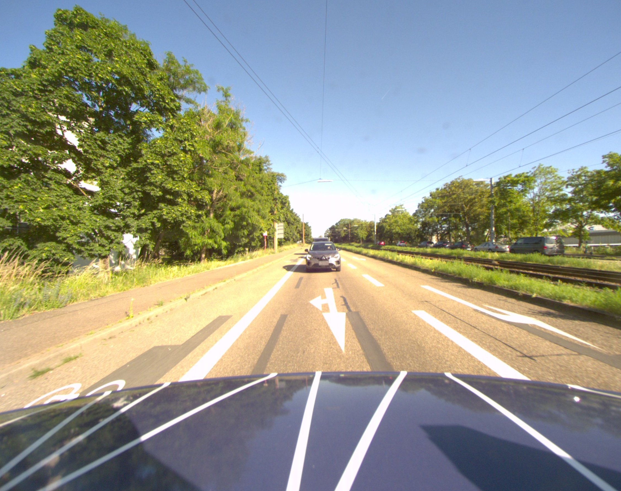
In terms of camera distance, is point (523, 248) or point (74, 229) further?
point (523, 248)

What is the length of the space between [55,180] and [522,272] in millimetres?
21235

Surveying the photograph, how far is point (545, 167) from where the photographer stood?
34264 mm

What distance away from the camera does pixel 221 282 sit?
10.7 meters

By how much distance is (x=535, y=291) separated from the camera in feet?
20.6

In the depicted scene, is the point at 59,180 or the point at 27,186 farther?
the point at 59,180

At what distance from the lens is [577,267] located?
12.3 m

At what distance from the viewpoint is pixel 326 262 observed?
12668 millimetres

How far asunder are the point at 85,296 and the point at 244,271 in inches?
308

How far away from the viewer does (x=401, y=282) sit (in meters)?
9.84

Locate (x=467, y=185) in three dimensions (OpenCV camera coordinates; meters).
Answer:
(26.69, -10.14, 41.56)

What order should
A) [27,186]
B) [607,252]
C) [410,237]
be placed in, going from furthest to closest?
1. [410,237]
2. [607,252]
3. [27,186]

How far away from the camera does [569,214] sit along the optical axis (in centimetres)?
2803

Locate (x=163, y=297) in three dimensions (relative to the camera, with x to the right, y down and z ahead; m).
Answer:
(-4.49, 1.60, 7.89)

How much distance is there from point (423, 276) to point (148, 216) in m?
12.8

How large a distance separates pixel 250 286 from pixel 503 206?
46781mm

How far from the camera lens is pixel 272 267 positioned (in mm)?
17584

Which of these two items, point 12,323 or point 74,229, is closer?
point 12,323

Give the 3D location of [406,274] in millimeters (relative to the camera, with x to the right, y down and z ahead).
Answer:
(4595, 1407, 11767)

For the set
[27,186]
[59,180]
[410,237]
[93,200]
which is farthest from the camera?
[410,237]

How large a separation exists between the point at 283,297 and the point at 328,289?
1832 mm

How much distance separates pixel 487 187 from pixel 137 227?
167 ft

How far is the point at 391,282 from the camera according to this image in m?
9.88
